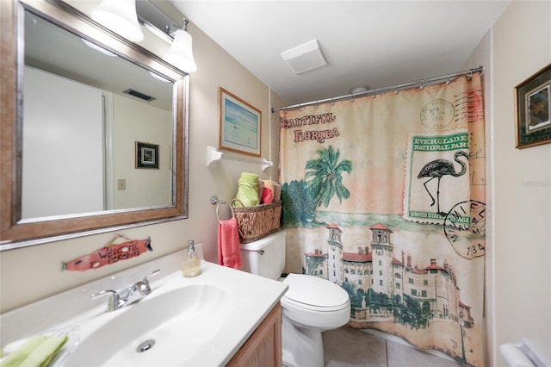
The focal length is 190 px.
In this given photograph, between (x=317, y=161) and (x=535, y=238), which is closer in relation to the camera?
(x=535, y=238)

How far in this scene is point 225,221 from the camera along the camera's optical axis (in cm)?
110

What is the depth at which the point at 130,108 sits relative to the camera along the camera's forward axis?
0.81 metres

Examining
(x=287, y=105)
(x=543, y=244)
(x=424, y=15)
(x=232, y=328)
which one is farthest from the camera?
(x=287, y=105)

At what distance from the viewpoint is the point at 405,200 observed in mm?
1311

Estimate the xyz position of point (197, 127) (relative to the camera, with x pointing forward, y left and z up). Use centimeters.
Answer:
(106, 44, 32)

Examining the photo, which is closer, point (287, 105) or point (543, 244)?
point (543, 244)

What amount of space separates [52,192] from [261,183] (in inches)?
40.4

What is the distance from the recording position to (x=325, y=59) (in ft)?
4.43

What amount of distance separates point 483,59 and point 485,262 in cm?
123

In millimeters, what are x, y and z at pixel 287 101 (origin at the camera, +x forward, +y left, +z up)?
(1987, -133, 873)

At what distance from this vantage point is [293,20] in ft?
3.40

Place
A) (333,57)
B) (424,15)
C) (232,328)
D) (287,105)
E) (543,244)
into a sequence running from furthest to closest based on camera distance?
(287,105) → (333,57) → (424,15) → (543,244) → (232,328)

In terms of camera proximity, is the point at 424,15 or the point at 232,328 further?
the point at 424,15

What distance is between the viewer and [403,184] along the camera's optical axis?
131 cm

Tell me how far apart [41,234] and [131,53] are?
74cm

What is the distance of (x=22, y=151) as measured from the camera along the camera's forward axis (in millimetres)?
540

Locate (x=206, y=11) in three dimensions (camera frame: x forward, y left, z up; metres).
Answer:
(0.99, 0.37, 0.91)

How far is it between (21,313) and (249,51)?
1562mm

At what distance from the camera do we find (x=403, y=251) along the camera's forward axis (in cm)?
131

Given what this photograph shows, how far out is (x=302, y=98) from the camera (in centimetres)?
195

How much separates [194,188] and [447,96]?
1.69 metres

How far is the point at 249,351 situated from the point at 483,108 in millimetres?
1759
